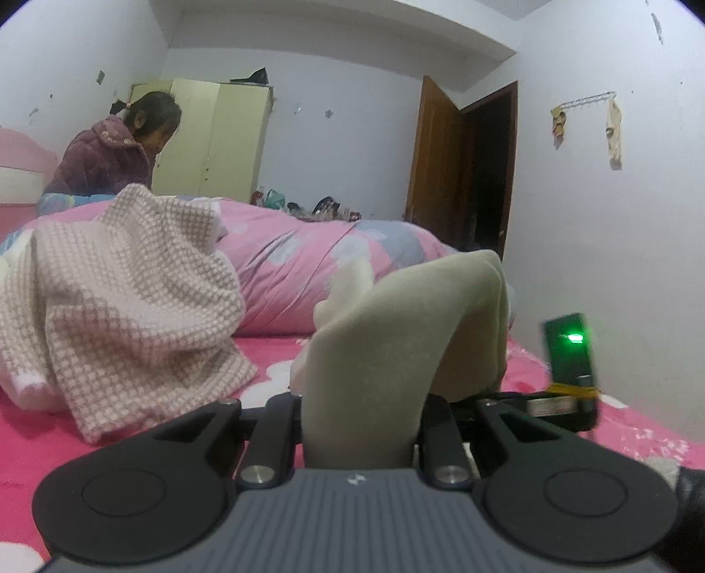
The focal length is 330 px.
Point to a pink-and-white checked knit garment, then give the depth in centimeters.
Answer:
(124,304), 32.7 centimeters

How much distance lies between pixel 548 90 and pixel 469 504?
92.02 inches

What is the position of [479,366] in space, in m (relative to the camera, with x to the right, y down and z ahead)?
(0.049, 0.024, 0.122)

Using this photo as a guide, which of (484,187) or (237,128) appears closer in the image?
(237,128)

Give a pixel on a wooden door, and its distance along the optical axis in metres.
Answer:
(441, 167), 2.448 metres

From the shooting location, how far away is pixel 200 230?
536 millimetres

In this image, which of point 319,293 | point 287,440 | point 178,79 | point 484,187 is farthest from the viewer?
point 484,187

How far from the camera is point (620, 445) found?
361mm

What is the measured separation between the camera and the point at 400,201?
2.687 meters

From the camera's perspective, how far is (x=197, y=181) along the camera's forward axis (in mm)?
2039

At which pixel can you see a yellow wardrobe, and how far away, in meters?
(212, 141), 1.995 meters

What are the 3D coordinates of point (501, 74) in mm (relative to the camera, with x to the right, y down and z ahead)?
(1160, -1818, 1964)

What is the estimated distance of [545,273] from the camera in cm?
170.9

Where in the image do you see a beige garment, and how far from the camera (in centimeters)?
(397, 348), 8.4 centimeters

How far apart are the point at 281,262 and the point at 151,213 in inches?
10.91

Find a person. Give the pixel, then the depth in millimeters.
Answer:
[115, 150], 693 millimeters

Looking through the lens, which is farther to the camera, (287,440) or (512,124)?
(512,124)

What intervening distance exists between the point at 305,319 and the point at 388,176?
227.2 cm

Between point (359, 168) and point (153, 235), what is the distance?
7.726 feet

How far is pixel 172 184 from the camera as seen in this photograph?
1.970 meters

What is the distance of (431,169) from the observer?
2374 millimetres

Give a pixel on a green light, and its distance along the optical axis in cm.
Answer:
(573, 339), 20.0 cm

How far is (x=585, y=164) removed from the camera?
1335 millimetres
